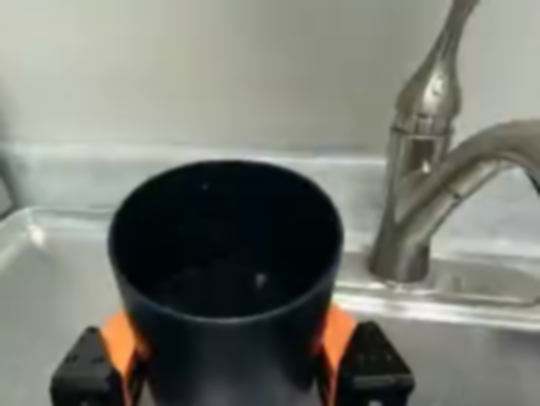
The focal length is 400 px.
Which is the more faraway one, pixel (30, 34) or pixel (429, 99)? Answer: Pixel (30, 34)
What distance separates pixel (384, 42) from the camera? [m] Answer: 0.416 m
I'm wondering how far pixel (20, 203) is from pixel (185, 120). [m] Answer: 0.277 m
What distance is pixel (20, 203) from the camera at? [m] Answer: 0.537 m
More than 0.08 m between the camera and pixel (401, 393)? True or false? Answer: True
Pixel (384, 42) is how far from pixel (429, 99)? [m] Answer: 0.124 m
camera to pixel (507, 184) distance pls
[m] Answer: 0.442 m
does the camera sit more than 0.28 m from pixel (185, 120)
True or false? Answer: True
